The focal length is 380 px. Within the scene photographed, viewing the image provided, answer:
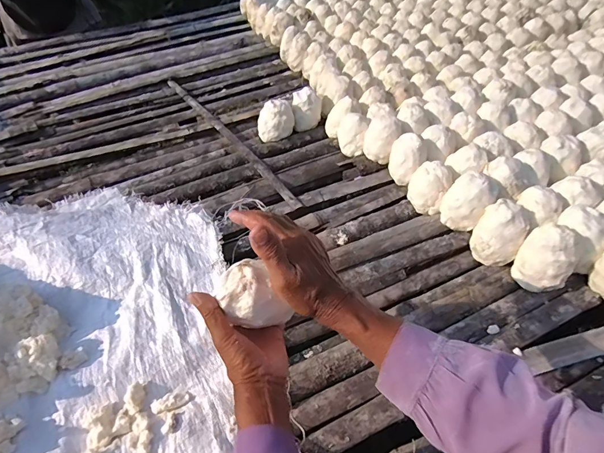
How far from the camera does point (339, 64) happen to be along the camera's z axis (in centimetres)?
107.2

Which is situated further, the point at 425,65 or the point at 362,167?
the point at 425,65

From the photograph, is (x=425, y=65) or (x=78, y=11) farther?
(x=78, y=11)

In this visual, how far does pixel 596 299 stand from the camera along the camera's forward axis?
0.645 meters

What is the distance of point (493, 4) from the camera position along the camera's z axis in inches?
46.99

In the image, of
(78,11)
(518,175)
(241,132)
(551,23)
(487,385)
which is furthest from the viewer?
(78,11)

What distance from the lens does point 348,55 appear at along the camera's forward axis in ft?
3.492

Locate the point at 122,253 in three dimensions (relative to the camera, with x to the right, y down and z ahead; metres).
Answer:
(-0.341, 0.051, 0.696)

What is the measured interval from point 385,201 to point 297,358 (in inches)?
14.69

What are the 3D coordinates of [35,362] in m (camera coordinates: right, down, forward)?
(-0.402, 0.204, 0.545)

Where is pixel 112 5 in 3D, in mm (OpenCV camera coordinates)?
(-1162, -1346, 2224)

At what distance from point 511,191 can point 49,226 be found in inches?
34.66

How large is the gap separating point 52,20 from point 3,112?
0.517m

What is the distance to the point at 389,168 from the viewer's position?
0.823m

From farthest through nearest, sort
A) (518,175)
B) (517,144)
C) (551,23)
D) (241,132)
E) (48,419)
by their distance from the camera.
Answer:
1. (551,23)
2. (241,132)
3. (517,144)
4. (518,175)
5. (48,419)

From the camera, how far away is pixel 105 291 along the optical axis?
0.655m

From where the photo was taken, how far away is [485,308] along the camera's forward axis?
64.2 centimetres

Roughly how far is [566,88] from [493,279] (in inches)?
20.90

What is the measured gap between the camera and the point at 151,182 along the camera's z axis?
865mm

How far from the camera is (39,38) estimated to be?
133.0cm

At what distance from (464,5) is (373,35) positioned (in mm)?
358

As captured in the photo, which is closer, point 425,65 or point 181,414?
point 181,414

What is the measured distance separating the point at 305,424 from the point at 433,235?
1.350ft
